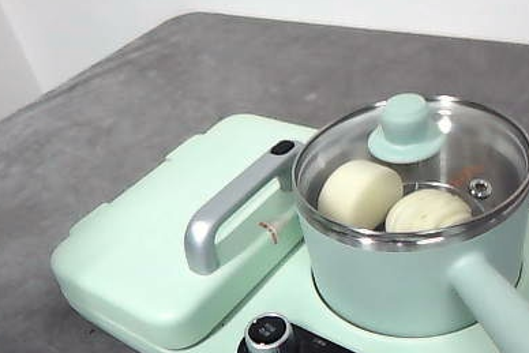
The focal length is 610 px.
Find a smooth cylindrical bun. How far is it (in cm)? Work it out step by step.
Pixel: (427, 207)
Opposite edges: (388, 214), (465, 203)
Size in pixels = √((465 - 388)² + (214 - 203)²) = 78 px
Physical size ≈ 5.1 cm
Distance from the camera = focal length · physical size / size in pixels = 610 · 5.1 / 78 = 39.9 cm
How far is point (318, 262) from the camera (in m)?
0.422
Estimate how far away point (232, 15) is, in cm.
109.5
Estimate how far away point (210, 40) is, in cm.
102.6
